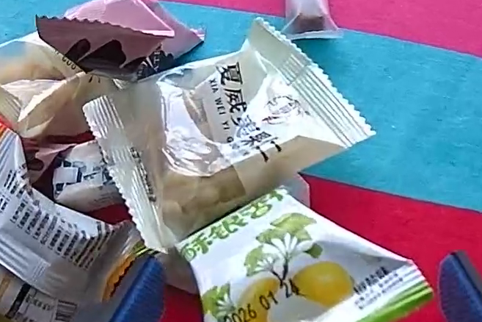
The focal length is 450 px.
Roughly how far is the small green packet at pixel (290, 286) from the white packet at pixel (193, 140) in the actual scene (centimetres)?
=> 5.4 cm
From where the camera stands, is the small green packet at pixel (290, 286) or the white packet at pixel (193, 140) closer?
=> the small green packet
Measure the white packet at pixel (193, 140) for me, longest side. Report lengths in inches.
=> 3.0 in
